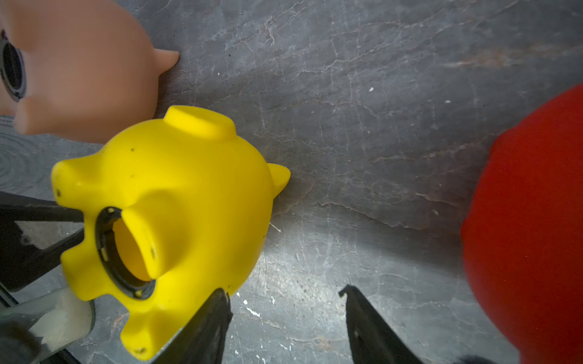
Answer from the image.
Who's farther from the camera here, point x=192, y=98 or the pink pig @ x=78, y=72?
point x=192, y=98
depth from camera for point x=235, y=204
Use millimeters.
approximately 94 millimeters
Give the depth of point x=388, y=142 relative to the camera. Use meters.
approximately 0.141 meters
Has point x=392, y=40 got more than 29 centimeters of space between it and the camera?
no
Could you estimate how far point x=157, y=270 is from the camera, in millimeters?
approximately 75 millimeters
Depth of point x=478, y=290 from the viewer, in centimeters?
approximately 8.7 centimeters
